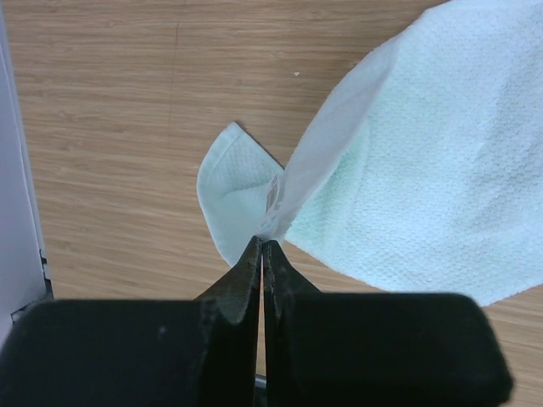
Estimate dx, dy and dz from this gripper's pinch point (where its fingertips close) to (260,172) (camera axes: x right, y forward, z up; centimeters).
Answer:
(-0.6, 13.4, 4.6)

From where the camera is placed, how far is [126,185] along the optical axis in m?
0.325

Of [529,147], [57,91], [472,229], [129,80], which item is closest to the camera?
[529,147]

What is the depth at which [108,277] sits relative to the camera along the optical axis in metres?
0.368

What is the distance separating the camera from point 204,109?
0.282 meters

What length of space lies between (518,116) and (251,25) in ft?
0.658

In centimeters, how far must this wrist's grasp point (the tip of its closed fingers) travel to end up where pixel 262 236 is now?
0.8

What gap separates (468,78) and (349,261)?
0.163 metres

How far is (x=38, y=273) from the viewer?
0.434 meters

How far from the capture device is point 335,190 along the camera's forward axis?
0.267 m

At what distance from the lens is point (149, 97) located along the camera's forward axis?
0.292 m

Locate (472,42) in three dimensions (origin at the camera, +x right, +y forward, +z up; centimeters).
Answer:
(13.3, 21.8, 10.8)

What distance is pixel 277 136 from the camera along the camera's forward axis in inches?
10.71

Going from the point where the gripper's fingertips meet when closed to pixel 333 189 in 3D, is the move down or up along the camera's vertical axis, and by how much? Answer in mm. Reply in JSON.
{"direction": "up", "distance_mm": 31}

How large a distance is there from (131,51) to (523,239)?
348 millimetres

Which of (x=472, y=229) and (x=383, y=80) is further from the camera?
(x=472, y=229)

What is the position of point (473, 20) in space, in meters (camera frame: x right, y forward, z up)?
(0.131, 0.215, 0.120)

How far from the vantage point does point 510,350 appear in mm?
31

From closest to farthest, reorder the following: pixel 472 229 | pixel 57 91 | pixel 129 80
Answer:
pixel 472 229, pixel 129 80, pixel 57 91

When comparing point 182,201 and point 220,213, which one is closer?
point 220,213

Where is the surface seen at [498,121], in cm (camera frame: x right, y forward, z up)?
(15.6, 22.7, 5.8)

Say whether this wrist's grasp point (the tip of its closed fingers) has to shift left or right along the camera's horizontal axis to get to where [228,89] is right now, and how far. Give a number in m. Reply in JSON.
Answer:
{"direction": "left", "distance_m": 0.032}

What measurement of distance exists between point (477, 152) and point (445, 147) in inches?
0.86

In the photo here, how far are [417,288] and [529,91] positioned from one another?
16.4 centimetres

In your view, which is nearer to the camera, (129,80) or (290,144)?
(290,144)

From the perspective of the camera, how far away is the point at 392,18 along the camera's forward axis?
227 mm

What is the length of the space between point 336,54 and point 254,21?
68mm
